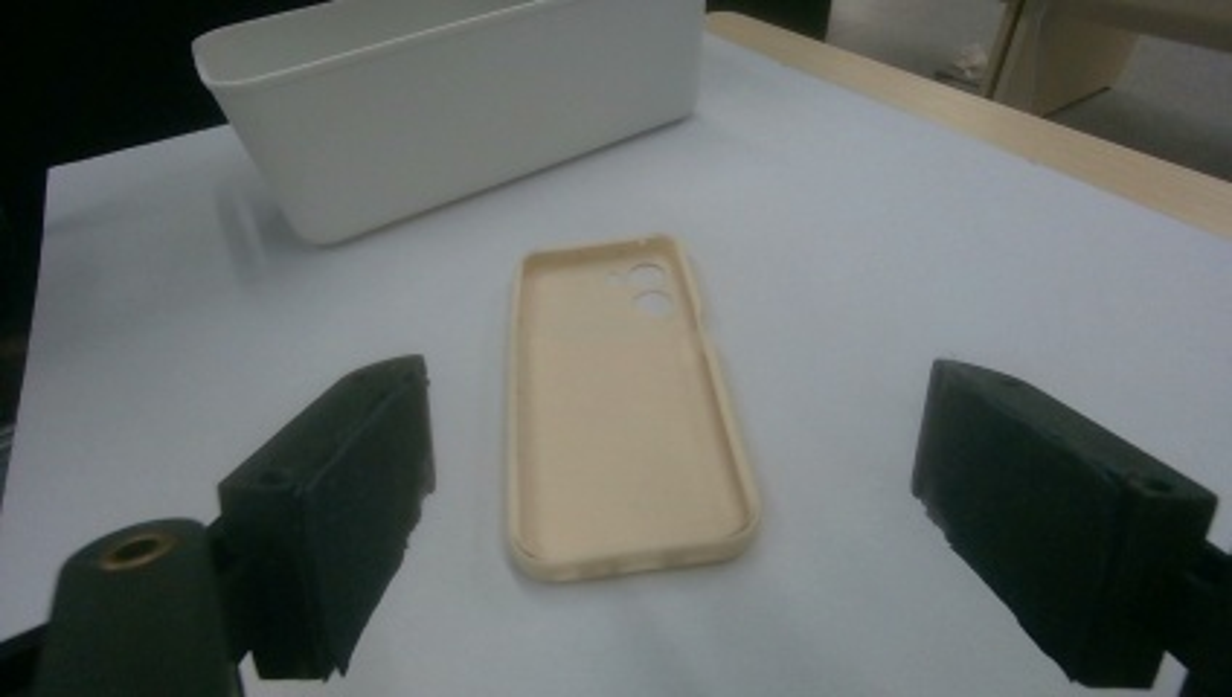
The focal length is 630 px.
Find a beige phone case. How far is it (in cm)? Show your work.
Position in the image: (631, 480)
Endpoints: (509, 422), (725, 393)
Apparent size = √((725 - 509)² + (422 - 393)²) = 218 px
True size ≈ 8.3 cm
Depth = focal length · true size / apparent size = 630 · 8.3 / 218 = 24.0 cm
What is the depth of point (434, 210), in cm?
36.4
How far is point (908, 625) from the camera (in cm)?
18.1
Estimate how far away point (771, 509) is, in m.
0.211
